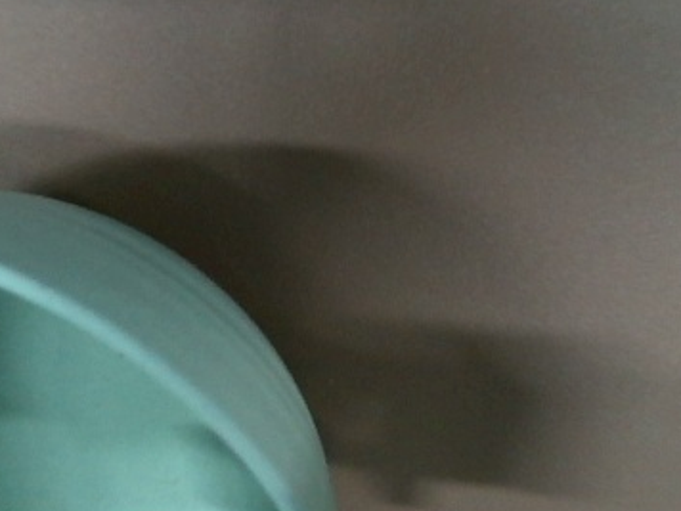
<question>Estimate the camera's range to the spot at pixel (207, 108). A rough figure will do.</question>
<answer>Estimated at 6 in.</answer>
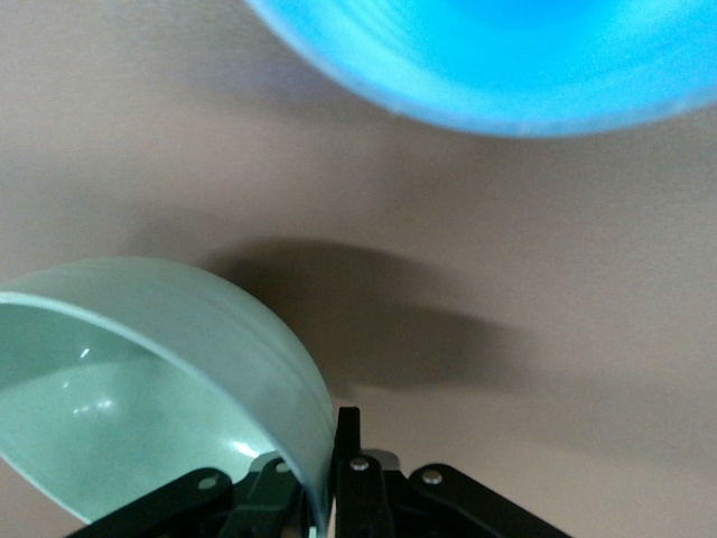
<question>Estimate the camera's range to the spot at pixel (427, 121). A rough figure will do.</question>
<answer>Estimated at 5 in.</answer>
